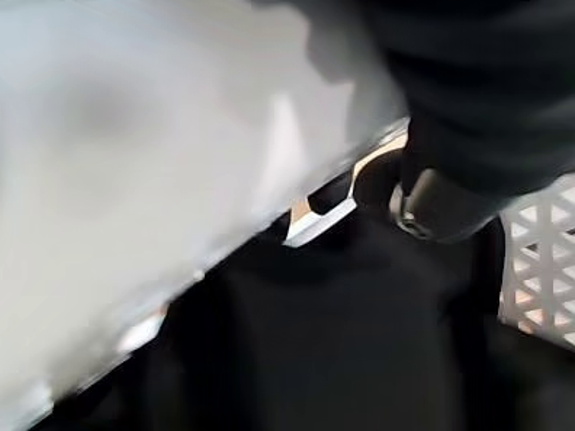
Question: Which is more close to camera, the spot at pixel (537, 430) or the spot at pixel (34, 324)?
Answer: spot at pixel (34, 324)

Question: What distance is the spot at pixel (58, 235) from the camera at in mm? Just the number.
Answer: 60

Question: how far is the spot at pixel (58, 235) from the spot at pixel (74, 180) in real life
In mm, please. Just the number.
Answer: 8

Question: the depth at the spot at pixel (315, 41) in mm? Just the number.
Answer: 75

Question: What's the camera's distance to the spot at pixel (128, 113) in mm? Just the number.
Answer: 62

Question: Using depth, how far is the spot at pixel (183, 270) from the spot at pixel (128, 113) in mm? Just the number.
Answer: 25

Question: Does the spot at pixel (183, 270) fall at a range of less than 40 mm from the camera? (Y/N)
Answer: N.

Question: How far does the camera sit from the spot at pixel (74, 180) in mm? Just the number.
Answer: 60

